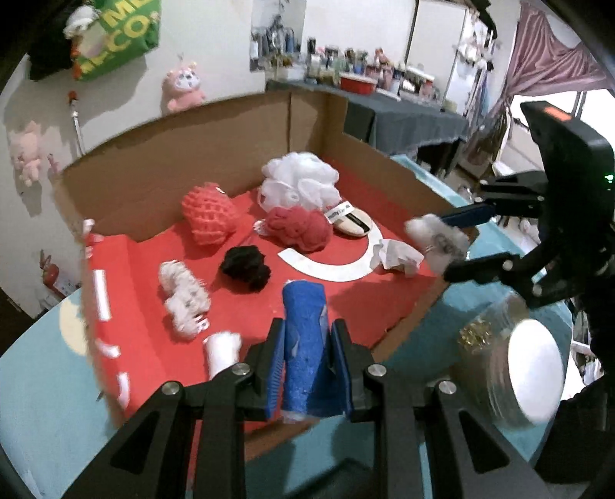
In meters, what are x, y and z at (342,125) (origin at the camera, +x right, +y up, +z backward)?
(0.048, 0.200, -0.289)

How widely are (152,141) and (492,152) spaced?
2418 mm

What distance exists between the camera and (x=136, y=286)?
0.605ft

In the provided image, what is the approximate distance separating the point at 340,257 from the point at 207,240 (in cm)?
13.8

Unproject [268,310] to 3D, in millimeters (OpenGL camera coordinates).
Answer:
(-35, -39, -204)

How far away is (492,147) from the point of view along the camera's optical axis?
1.420m

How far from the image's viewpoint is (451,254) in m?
0.146

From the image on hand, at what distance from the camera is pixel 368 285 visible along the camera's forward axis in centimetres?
23.1

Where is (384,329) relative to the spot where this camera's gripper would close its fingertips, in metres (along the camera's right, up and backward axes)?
(0.068, -0.021, -0.067)

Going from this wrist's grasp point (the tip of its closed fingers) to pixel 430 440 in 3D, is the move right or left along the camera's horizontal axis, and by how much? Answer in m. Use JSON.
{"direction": "right", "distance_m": 0.040}

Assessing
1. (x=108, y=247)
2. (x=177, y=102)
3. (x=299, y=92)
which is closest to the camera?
(x=108, y=247)

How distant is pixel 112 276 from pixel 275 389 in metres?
0.203

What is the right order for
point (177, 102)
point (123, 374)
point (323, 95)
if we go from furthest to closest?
1. point (177, 102)
2. point (323, 95)
3. point (123, 374)

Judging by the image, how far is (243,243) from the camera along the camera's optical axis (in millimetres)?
249

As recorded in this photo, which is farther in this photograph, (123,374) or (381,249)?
(381,249)

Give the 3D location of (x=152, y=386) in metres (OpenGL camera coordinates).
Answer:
(-0.116, -0.090, -0.131)

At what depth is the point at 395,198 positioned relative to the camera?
28.4 centimetres

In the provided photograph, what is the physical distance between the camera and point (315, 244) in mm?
240

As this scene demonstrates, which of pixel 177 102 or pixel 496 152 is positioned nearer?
pixel 177 102

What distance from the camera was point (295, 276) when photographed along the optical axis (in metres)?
0.229

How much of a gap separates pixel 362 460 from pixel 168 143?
338 mm

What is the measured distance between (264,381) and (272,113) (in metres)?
0.284

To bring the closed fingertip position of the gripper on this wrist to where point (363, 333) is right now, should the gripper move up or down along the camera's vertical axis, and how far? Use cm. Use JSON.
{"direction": "down", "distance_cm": 2.4}

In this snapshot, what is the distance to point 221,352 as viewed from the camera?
157 millimetres

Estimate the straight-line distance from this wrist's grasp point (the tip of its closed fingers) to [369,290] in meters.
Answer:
0.115

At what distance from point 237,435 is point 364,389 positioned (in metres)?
0.045
